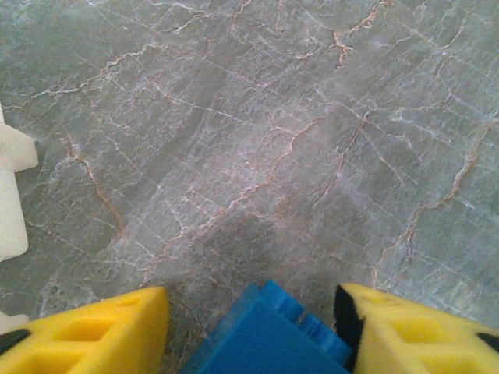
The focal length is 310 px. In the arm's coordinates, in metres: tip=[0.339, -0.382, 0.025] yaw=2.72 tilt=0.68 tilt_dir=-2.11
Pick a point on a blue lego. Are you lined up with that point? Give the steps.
Blue lego: at (269, 331)
Spot straight below the gripper: (249, 301)
Error right in the picture ≈ 0.003 m
Error up in the picture ≈ -0.004 m
Picture right, in the arm's axes = (cos(yaw), sin(yaw)) = (cos(2.72), sin(2.72)) = (-0.912, 0.409)
Picture up, in the arm's axes = (-sin(yaw), cos(yaw)) = (-0.409, -0.912)
Move = error right * picture right + error up * picture up = 0.003 * (-0.912, 0.409) + (-0.004) * (-0.409, -0.912) = (-0.001, 0.005) m
New position = tip + move = (0.339, -0.382) + (-0.001, 0.005) = (0.338, -0.377) m
Length of the move = sqrt((-0.001)^2 + 0.005^2) = 0.005 m
Lined up (within 0.02 m)? 0.005 < 0.02, so yes
